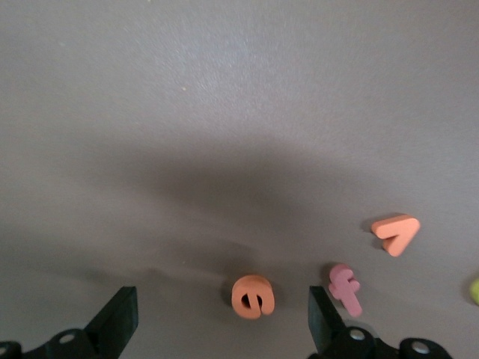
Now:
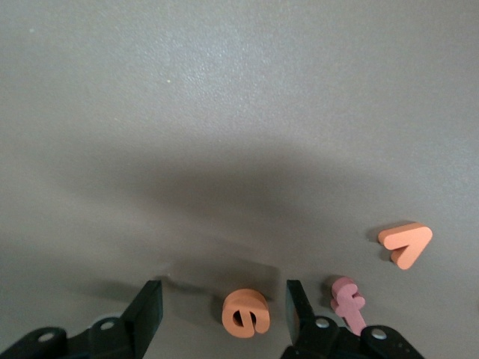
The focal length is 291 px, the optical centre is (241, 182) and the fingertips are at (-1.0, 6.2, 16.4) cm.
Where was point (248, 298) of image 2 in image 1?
[255, 283]
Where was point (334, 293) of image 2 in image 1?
[331, 278]
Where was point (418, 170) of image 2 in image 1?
[407, 167]
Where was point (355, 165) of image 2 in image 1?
[351, 163]
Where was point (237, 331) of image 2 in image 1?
[245, 313]
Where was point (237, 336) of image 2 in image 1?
[245, 317]
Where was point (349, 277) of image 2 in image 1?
[345, 264]
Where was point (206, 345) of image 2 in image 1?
[217, 326]
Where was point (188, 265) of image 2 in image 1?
[192, 252]
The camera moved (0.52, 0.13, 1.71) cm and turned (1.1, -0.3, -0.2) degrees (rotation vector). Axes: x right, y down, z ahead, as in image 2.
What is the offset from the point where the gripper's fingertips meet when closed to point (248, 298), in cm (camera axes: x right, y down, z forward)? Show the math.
In image 1: (255, 283)
Lens distortion: small
Corrected for the turn = (255, 283) rotated by (-1.1, 0.3, 0.2) degrees = (256, 289)
Disparity in y = 289 - 298 = -9 px, too small to triangulate
Depth: about 15.5 cm
Right of the camera = (x - centre x) * depth / focal length = (248 - 241) * 15.5 / 291 = 0.4 cm
Down from the camera = (y - centre y) * depth / focal length = (298 - 182) * 15.5 / 291 = 6.2 cm
From the fingertips = (right, down, depth) - fingertips = (0.4, 6.2, 15.5) - (-1.0, 6.2, 16.4) = (1.4, 0.0, -0.9) cm
Between the fingers? yes
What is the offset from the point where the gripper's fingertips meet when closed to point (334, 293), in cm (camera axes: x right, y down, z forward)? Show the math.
In image 1: (331, 278)
Lens distortion: small
Corrected for the turn = (331, 278) rotated by (-1.1, 0.3, 0.2) degrees = (333, 285)
Disparity in y = 285 - 293 = -8 px, too small to triangulate
Depth: about 16.0 cm
Right of the camera = (x - centre x) * depth / focal length = (334 - 241) * 16.0 / 291 = 5.1 cm
Down from the camera = (y - centre y) * depth / focal length = (293 - 182) * 16.0 / 291 = 6.1 cm
From the fingertips = (right, down, depth) - fingertips = (5.1, 6.1, 16.0) - (-1.0, 6.2, 16.4) = (6.1, -0.1, -0.4) cm
Between the fingers? no
